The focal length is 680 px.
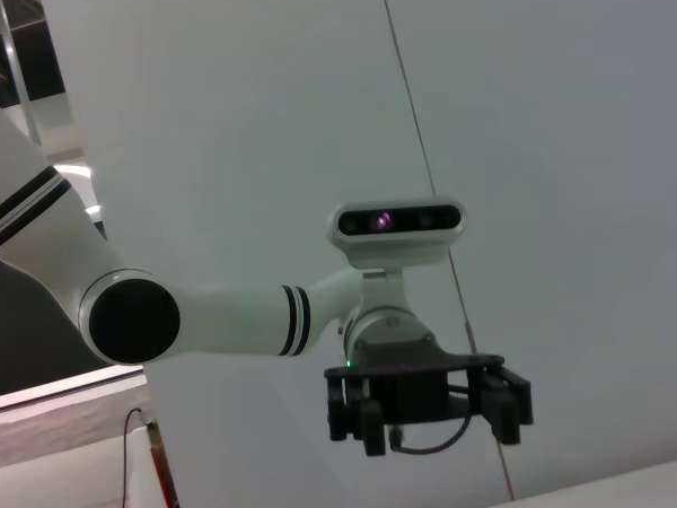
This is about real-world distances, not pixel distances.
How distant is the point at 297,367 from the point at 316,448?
0.315 ft

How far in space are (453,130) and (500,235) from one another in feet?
0.451

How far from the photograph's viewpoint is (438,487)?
79.1 centimetres

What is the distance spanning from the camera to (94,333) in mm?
465

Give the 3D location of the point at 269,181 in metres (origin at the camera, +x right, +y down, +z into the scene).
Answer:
(-0.084, -0.088, 0.827)

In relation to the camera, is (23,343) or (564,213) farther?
(23,343)

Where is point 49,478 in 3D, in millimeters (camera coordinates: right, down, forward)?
(-805, 624, 1930)

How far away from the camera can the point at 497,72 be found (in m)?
0.802

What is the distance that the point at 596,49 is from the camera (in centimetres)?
79.3

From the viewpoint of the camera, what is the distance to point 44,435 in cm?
210.6

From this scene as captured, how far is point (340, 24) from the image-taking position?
2.643 ft

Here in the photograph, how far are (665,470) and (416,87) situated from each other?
522mm

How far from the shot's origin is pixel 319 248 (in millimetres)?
822

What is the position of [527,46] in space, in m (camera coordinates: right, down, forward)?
(0.220, -0.241, 0.797)

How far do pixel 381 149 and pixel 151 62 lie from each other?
292 millimetres

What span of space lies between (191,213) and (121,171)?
9.8 cm

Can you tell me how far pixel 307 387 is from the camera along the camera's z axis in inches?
31.51

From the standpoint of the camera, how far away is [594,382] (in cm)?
81.2

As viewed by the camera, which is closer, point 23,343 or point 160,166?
point 160,166

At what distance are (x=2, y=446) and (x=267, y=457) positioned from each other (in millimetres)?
1663
